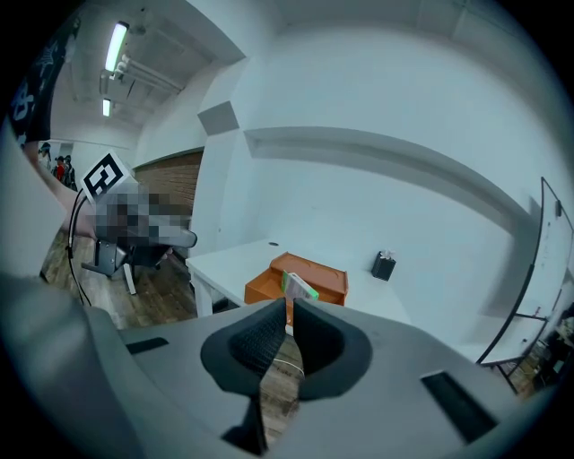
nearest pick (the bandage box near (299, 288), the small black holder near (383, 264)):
the bandage box
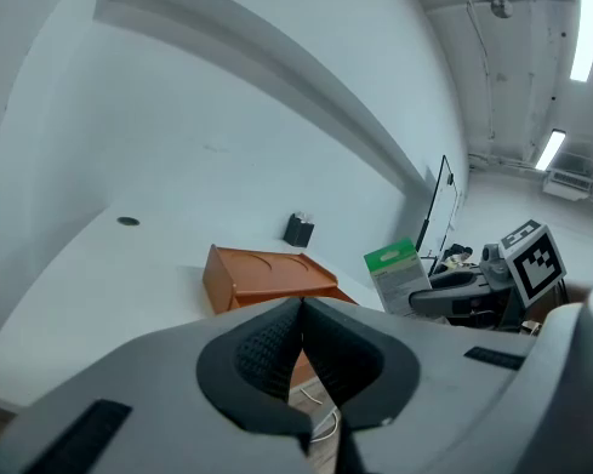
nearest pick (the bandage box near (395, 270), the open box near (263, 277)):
the bandage box
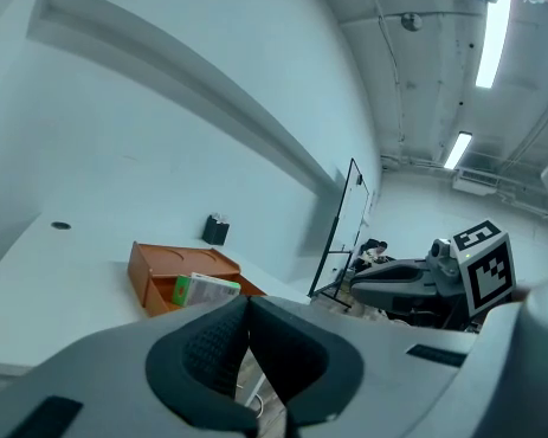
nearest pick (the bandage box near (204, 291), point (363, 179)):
the bandage box near (204, 291)
